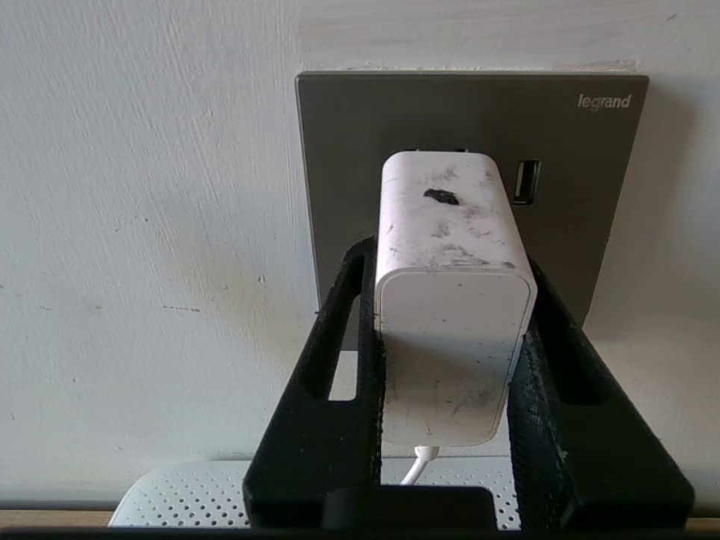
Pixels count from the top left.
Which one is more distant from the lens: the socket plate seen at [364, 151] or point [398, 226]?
The socket plate seen at [364, 151]
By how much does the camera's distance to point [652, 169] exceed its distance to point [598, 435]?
74 mm
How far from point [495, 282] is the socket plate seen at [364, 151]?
70 mm
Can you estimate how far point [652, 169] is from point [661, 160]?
4 mm
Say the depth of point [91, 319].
188 mm
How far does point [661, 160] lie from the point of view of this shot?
144 mm
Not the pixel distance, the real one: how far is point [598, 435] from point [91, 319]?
179 mm
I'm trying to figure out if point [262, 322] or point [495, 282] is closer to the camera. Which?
Point [495, 282]
